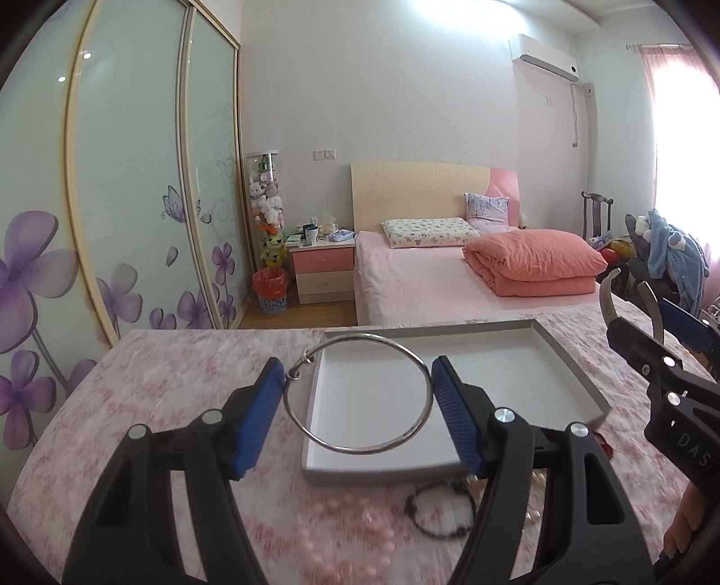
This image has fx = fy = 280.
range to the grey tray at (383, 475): 18.7 centimetres.
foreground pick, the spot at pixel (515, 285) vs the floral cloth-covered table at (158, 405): The floral cloth-covered table at (158, 405).
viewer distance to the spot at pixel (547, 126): 185.9 centimetres.
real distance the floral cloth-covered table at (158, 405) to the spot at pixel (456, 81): 265.0 centimetres.
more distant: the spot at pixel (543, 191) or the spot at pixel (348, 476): The spot at pixel (543, 191).
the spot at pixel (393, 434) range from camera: 25.1 centimetres.
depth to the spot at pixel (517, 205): 207.7 centimetres.
